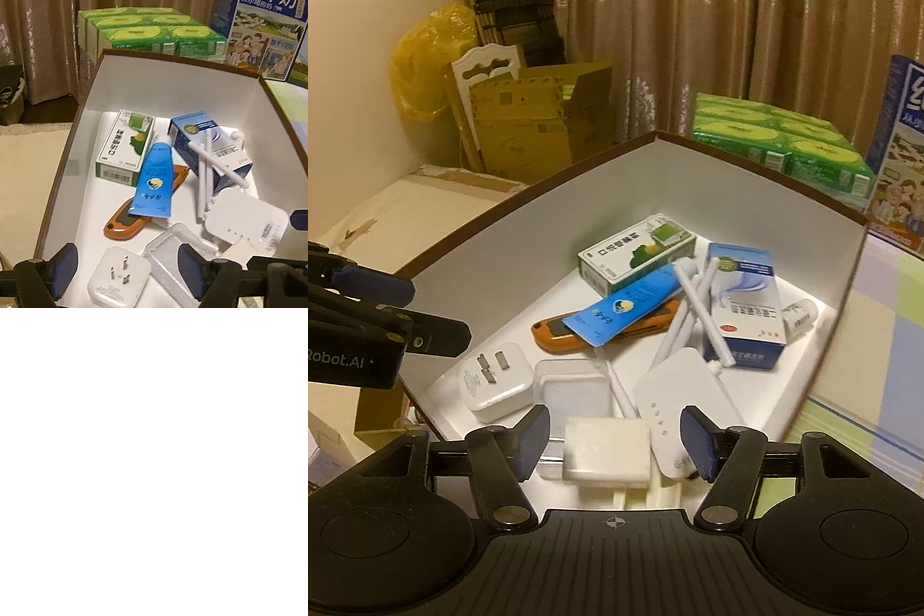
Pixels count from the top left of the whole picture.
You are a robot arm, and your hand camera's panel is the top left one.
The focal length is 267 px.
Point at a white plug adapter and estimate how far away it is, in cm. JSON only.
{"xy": [118, 282], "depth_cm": 23.8}
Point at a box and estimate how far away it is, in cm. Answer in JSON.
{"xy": [207, 78], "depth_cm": 37.1}
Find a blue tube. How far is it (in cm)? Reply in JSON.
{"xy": [153, 182], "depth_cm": 32.1}
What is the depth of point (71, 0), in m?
1.146
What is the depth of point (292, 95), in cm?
55.3
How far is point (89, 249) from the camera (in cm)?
28.7
